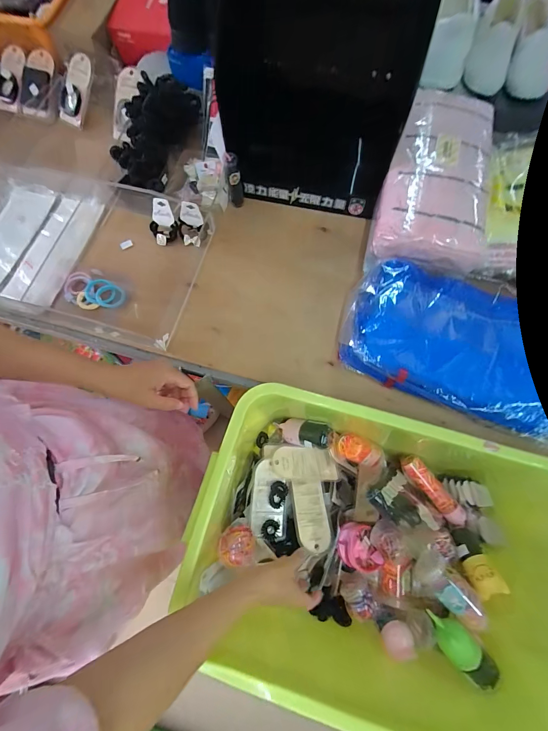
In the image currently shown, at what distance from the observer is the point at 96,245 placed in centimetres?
61.2

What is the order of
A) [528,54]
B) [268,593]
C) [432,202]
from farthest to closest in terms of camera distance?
1. [528,54]
2. [432,202]
3. [268,593]

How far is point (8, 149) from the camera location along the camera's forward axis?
79.4 cm

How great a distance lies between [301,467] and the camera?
0.612 metres

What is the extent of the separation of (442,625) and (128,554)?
0.510 metres

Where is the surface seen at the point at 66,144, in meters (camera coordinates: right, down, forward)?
(-0.530, -0.565, 0.762)

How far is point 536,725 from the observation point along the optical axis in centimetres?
39.6

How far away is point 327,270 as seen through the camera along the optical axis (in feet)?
1.984

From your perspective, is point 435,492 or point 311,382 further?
point 435,492

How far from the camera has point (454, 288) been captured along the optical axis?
48.7cm

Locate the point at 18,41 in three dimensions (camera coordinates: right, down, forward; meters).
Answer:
(-0.612, -0.777, 0.716)

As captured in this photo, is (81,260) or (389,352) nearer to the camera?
(389,352)

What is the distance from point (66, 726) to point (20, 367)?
31.0 centimetres

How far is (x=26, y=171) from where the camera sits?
0.623 m

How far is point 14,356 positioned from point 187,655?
37.2 centimetres

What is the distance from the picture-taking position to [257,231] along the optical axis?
0.632 metres

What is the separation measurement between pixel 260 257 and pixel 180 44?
0.463 meters

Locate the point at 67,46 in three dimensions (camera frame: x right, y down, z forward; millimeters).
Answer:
(-477, -738, 691)

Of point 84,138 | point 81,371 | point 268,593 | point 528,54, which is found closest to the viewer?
point 81,371

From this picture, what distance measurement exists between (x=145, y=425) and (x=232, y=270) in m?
0.363

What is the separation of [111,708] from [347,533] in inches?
16.35

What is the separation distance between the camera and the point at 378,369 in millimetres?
459

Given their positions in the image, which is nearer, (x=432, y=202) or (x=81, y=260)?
(x=432, y=202)
